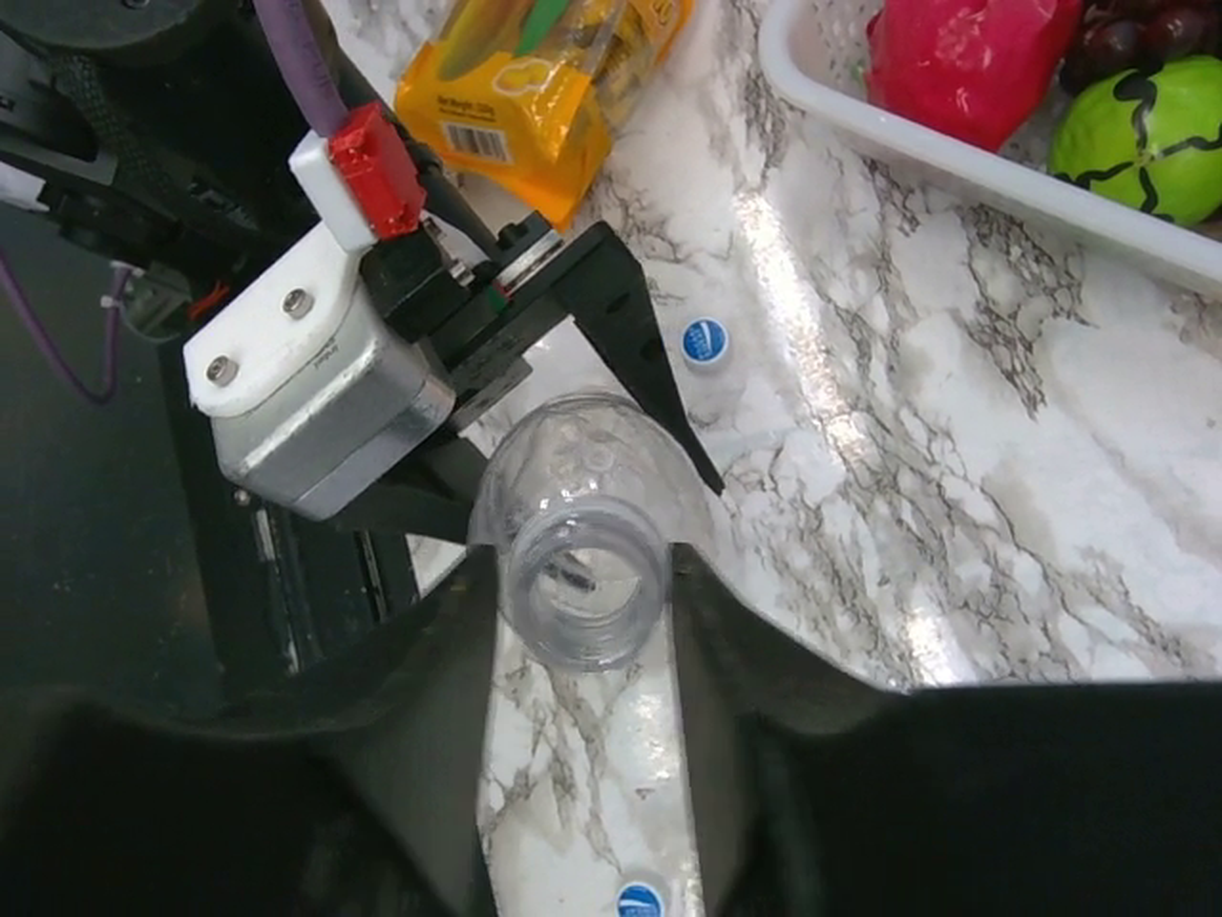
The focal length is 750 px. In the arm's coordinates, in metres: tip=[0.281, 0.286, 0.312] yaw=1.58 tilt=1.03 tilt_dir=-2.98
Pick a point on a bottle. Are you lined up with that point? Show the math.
Bottle: at (587, 488)
Where the gripper would land if lowered straight down: (585, 561)
Gap right in the image ≈ 0.000 m
Gap up in the image ≈ 0.015 m
Image right, in the arm's axes = (cos(yaw), sin(yaw)) = (cos(1.58), sin(1.58)) = (-0.009, 1.000)
Image up, in the arm's axes = (-sin(yaw), cos(yaw)) = (-1.000, -0.009)
Move = gap right × image right + gap up × image up = 0.000 × (-0.009, 1.000) + 0.015 × (-1.000, -0.009) = (-0.015, 0.000) m
Target = tip + move = (0.281, 0.286) + (-0.015, 0.000) = (0.266, 0.286) m
Length of the move = √((-0.015)² + 0.000²) = 0.015 m
Lined up (within 0.02 m)? 0.015 < 0.02, so yes
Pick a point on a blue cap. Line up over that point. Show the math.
Blue cap: at (707, 339)
Where the gripper would land if lowered straight down: (585, 561)
Gap right in the image ≈ -0.007 m, after correcting for the viewing angle (in raw pixels, the point is right of the landing spot)
Gap up in the image ≈ 0.129 m
Image right, in the arm's axes = (cos(yaw), sin(yaw)) = (cos(1.58), sin(1.58)) = (-0.009, 1.000)
Image up, in the arm's axes = (-sin(yaw), cos(yaw)) = (-1.000, -0.009)
Move = gap right × image right + gap up × image up = -0.007 × (-0.009, 1.000) + 0.129 × (-1.000, -0.009) = (-0.129, -0.008) m
Target = tip + move = (0.281, 0.286) + (-0.129, -0.008) = (0.152, 0.278) m
Length of the move = √((-0.129)² + (-0.008)²) = 0.129 m
Lined up before the move (within 0.02 m)? 0.129 ≥ 0.02, so no
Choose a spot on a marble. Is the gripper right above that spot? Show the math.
Marble: at (961, 430)
Where the gripper would land if lowered straight down: (585, 561)
Gap right in the image ≈ 0.129 m
Gap up in the image ≈ 0.071 m
Image right, in the arm's axes = (cos(yaw), sin(yaw)) = (cos(1.58), sin(1.58)) = (-0.009, 1.000)
Image up, in the arm's axes = (-sin(yaw), cos(yaw)) = (-1.000, -0.009)
Move = gap right × image right + gap up × image up = 0.129 × (-0.009, 1.000) + 0.071 × (-1.000, -0.009) = (-0.072, 0.128) m
Target = tip + move = (0.281, 0.286) + (-0.072, 0.128) = (0.209, 0.414) m
Length of the move = √((-0.072)² + 0.128²) = 0.147 m
Lined up (within 0.02 m)? 0.147 ≥ 0.02, so no
